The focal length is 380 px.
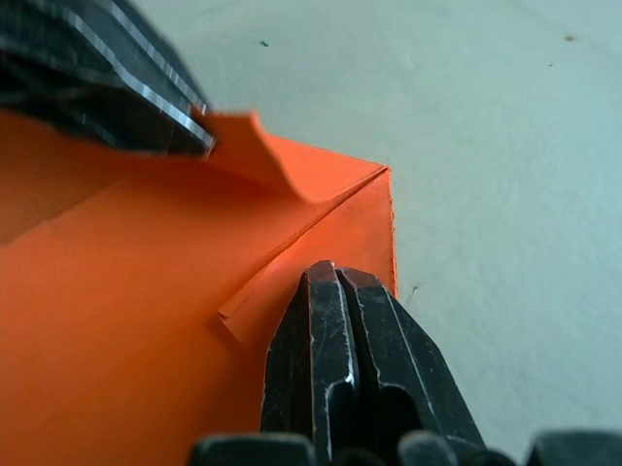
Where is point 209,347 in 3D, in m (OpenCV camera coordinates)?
(-0.025, 0.029, 0.094)

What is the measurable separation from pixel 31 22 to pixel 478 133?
5.15 inches

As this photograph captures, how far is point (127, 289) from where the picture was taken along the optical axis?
0.330 ft

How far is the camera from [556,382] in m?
0.10

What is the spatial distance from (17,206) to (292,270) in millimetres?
83

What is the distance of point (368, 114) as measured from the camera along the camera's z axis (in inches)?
5.53

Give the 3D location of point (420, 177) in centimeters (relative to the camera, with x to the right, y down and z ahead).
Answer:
(3.7, -1.8, 12.7)

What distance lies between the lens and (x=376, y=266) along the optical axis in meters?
0.11

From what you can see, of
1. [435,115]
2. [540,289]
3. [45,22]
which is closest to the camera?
[45,22]

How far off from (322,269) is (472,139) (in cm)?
8.2

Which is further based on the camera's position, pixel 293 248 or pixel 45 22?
pixel 293 248

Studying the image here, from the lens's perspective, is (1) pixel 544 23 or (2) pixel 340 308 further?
(1) pixel 544 23

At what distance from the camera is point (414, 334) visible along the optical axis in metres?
0.07

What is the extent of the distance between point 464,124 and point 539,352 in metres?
0.08

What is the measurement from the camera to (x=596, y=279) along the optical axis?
0.357ft

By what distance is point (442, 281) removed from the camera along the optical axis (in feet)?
0.36

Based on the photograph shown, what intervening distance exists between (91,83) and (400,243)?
0.09 meters

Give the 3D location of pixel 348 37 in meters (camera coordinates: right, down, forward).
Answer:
(0.016, -0.083, 0.162)

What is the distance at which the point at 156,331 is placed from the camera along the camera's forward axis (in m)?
0.10

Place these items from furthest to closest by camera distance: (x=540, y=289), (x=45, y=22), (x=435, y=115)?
1. (x=435, y=115)
2. (x=540, y=289)
3. (x=45, y=22)

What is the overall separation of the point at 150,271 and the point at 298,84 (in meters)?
0.09

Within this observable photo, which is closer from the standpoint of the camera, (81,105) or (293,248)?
(81,105)

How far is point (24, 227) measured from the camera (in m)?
0.11
